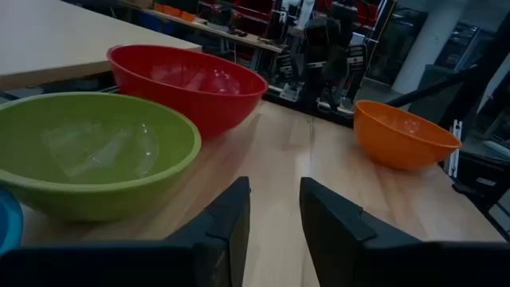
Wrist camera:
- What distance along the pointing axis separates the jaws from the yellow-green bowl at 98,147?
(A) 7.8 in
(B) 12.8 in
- (A)
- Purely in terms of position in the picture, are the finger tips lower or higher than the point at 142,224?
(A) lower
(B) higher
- (B)
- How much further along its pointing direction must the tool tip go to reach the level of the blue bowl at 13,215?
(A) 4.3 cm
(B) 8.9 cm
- (A)
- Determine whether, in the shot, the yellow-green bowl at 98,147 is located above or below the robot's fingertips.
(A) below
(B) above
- (B)
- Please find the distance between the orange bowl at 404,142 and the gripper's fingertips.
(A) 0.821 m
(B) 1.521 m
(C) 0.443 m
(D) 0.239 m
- (C)
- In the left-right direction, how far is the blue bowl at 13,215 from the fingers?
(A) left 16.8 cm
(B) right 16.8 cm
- (A)
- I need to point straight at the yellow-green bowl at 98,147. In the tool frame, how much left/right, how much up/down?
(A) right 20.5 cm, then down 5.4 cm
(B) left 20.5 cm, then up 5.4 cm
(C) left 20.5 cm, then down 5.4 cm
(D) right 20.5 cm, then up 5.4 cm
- (C)
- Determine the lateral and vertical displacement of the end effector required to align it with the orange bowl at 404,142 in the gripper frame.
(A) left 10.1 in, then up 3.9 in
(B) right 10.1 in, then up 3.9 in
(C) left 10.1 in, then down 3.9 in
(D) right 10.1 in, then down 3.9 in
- (D)
